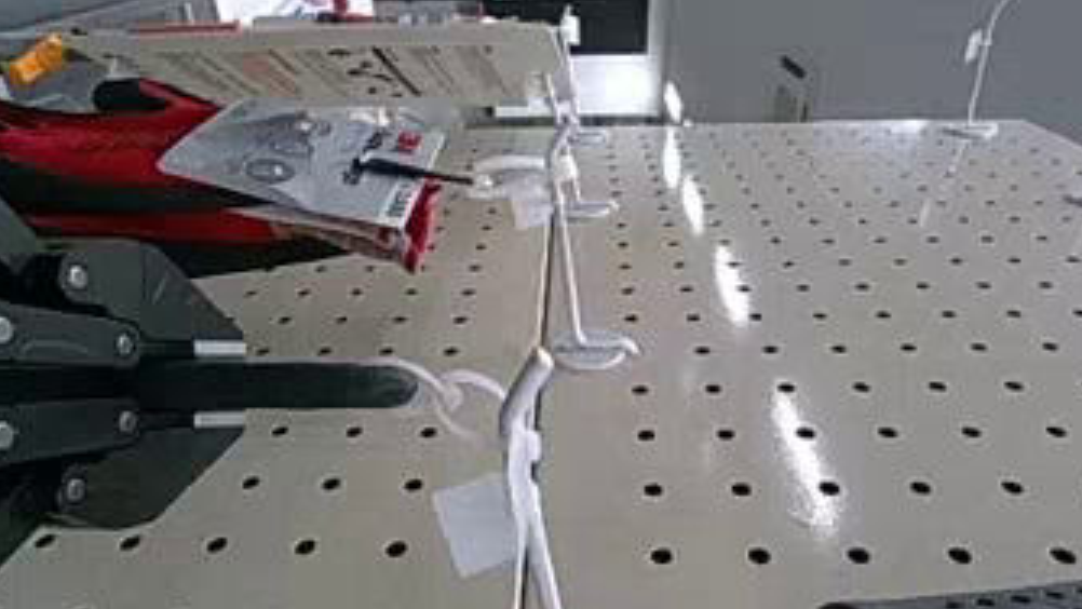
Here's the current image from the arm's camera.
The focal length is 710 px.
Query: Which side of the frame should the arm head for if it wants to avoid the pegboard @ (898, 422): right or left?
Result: Left.
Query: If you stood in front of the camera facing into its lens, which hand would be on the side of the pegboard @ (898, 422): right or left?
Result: Left.
